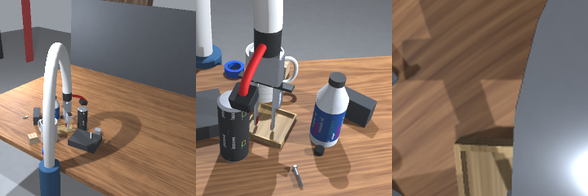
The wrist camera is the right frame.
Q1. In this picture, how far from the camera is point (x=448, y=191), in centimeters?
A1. Estimated at 16.8 cm.

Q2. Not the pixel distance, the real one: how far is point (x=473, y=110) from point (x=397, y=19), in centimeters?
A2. Roughly 7.1 cm in a straight line.

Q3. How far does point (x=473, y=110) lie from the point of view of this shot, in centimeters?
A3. Its depth is about 15.3 cm.

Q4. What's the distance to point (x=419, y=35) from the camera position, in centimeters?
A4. 15.1 cm.

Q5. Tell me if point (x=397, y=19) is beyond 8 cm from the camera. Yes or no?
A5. yes

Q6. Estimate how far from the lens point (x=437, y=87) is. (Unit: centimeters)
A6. Around 15.5 cm.

